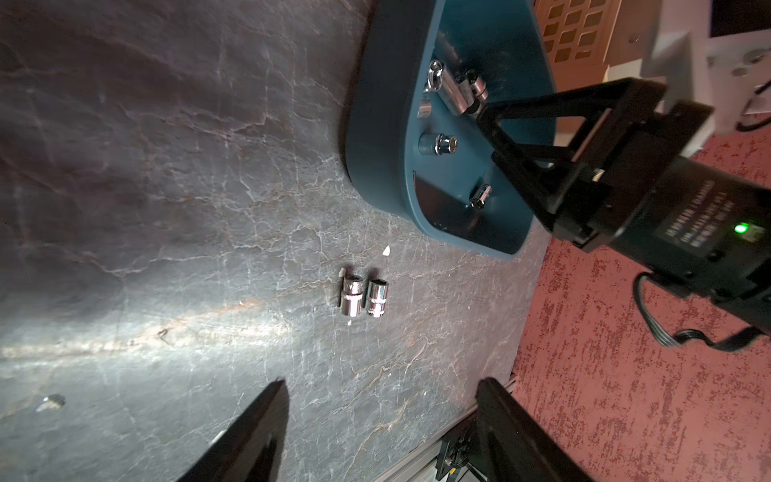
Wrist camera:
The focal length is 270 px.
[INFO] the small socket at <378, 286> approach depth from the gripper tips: 11.4 cm
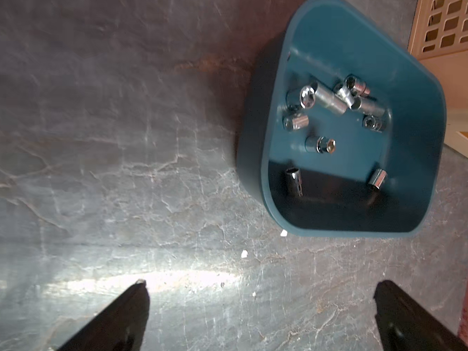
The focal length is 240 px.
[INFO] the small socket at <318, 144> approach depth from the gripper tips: 15.2 cm
